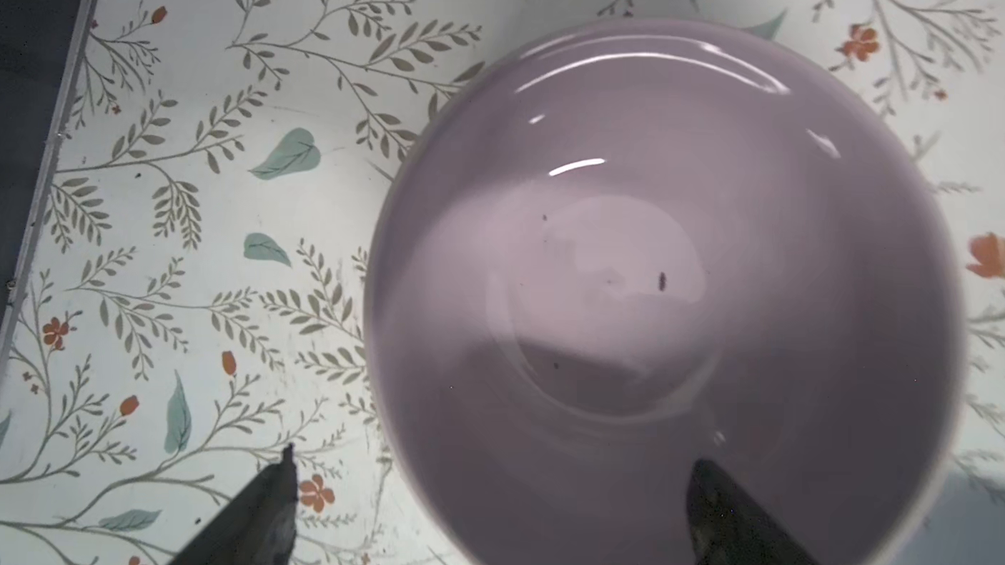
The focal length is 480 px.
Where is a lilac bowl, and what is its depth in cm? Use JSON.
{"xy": [664, 275], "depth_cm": 19.1}
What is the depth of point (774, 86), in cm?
13.2
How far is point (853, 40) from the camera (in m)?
0.187
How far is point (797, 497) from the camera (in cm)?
14.1
